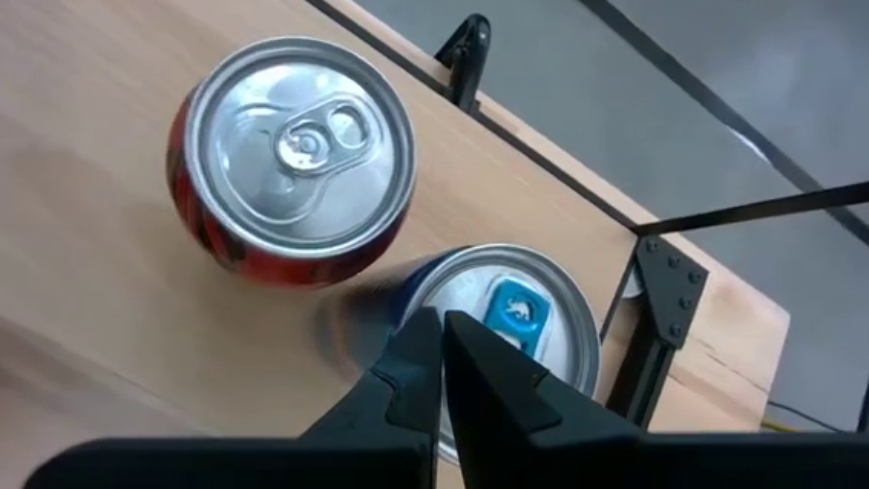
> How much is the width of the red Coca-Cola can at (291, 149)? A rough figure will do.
2 inches
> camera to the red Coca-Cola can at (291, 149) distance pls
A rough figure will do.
5 inches
